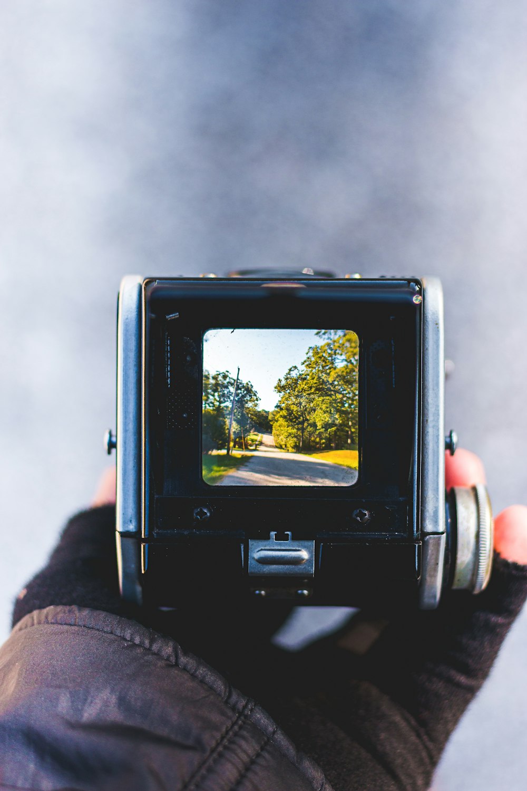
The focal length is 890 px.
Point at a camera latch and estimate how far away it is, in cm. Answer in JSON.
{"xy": [281, 557], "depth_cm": 22.8}
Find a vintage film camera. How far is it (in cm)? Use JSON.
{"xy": [290, 444], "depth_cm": 22.9}
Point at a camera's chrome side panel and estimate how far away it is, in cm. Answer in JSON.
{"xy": [433, 444], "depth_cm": 22.6}
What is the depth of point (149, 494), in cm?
22.7
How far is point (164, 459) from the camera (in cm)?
22.8
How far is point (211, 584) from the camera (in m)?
0.233
